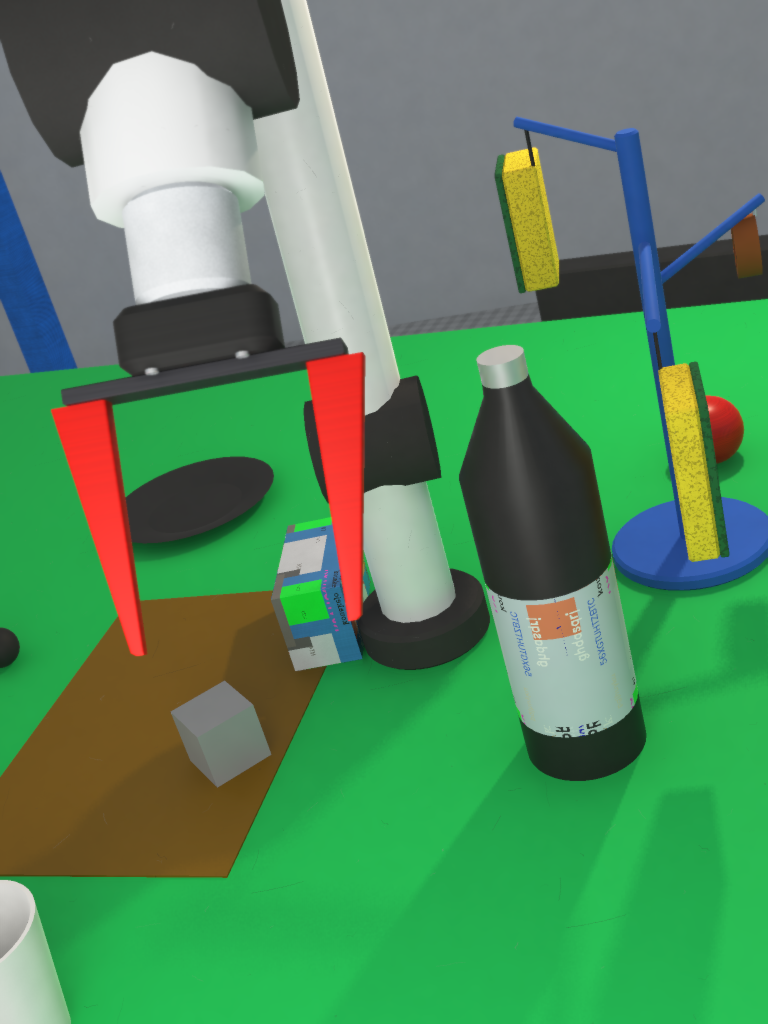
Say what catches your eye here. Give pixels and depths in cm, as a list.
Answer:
- bottle (550, 578): 82.7 cm
- plate (196, 498): 148.1 cm

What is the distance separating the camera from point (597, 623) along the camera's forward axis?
85.1 cm

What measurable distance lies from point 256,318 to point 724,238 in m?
4.051

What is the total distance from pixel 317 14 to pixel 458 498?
3.279 metres

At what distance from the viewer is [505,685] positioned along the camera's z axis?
1026mm

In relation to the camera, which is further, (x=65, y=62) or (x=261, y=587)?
(x=261, y=587)

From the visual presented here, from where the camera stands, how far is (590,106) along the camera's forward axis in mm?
4128

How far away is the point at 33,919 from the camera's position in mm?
776

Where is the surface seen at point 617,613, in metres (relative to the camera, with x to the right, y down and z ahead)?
(0.158, 0.069, 0.868)

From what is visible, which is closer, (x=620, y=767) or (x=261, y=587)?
(x=620, y=767)

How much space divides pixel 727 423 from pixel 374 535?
1.283 feet

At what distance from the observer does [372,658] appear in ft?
3.603

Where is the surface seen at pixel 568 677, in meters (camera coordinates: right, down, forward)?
(0.124, 0.112, 0.863)

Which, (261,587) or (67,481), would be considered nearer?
(261,587)

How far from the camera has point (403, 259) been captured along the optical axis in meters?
4.533

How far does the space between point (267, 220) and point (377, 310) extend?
371.4 centimetres

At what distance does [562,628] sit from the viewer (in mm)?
845

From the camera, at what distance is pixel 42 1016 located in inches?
31.02
